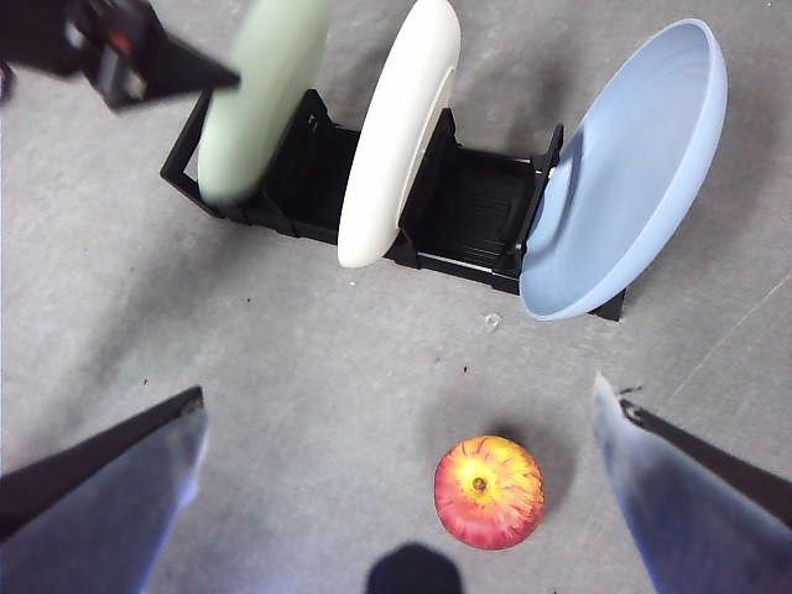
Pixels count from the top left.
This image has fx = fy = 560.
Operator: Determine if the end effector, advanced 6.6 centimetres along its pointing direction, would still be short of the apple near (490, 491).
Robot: yes
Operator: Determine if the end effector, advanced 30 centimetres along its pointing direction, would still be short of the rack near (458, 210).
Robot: yes
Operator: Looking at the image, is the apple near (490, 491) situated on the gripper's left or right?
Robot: The apple near (490, 491)? right.
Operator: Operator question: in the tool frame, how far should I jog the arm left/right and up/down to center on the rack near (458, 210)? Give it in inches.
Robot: To center the rack near (458, 210) on the tool axis, the gripper moves 1.8 inches to the right and 1.4 inches down.
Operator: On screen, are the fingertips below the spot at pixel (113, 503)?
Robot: No.
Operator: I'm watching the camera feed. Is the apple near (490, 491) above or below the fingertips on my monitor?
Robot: The apple near (490, 491) appears below the fingertips in the photo.
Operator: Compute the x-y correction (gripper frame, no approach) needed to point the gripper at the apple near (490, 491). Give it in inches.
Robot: It's 2.1 inches to the right and 6.6 inches down in the gripper's frame.
